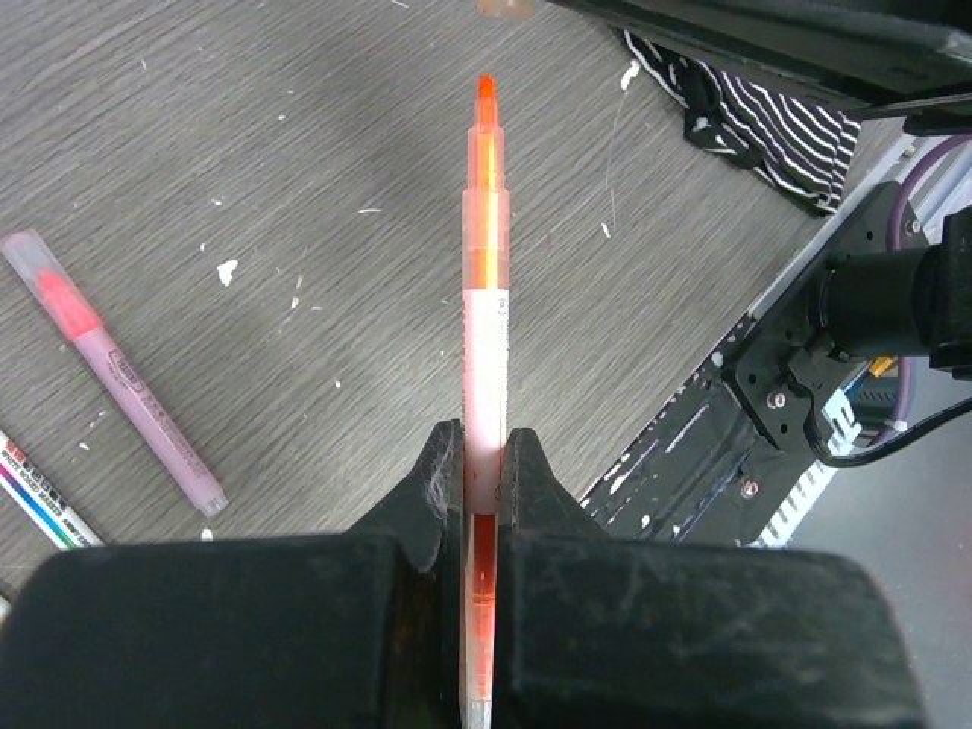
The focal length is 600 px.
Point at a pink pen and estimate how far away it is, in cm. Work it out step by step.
Location: (25, 249)
Opposite edges: (14, 235), (220, 509)
Size in pixels = sqrt((220 - 14)**2 + (509 - 235)**2) = 343 px
Real size ~ 11.8 cm
Depth = focal length * real size / size in pixels = 600 * 11.8 / 343 = 20.6 cm
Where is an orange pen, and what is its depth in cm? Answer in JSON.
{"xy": [483, 198], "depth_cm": 12.4}
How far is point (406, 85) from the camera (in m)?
0.265
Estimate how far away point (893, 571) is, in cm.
41.7
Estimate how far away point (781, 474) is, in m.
0.362
